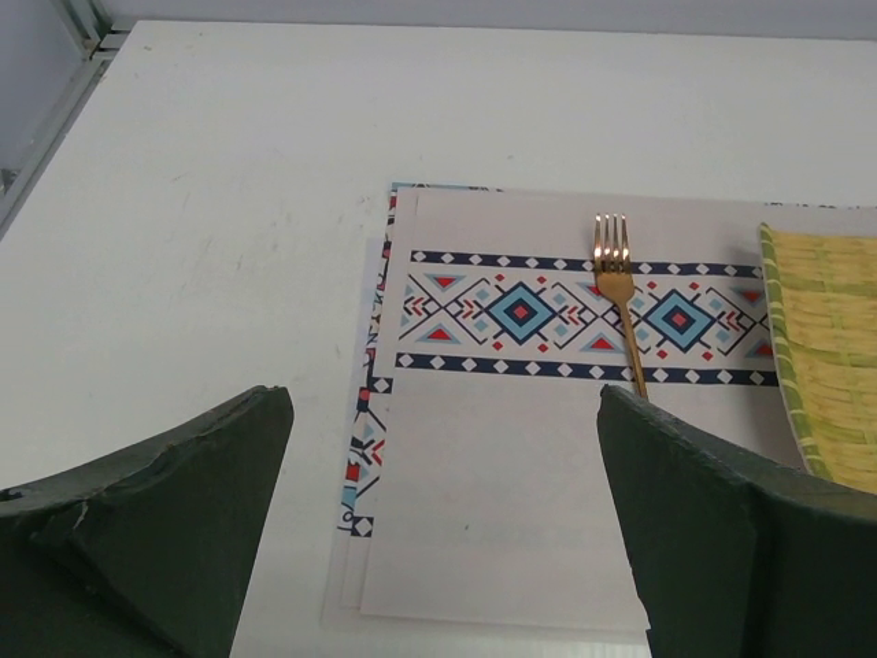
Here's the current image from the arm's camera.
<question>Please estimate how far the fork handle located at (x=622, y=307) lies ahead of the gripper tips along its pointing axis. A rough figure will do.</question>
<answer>That'd be 0.14 metres.</answer>
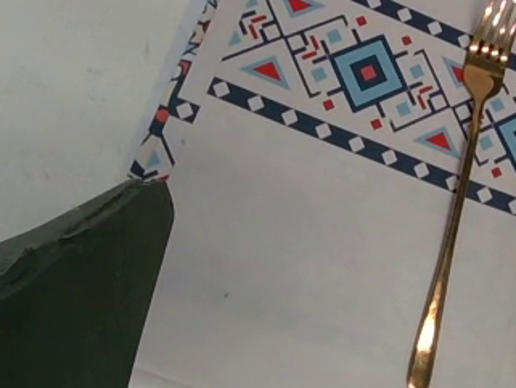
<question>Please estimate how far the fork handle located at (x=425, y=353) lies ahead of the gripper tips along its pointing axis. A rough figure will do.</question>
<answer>That'd be 0.03 metres.</answer>
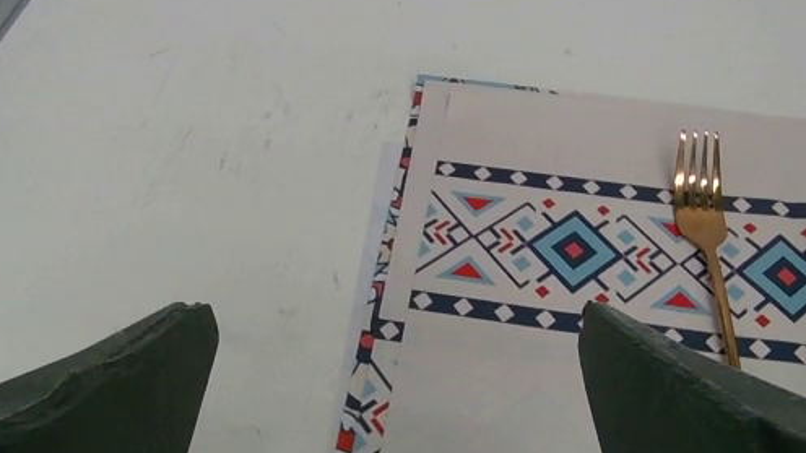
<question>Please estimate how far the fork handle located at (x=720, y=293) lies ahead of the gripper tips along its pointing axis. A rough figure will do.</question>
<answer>That'd be 0.08 metres.</answer>
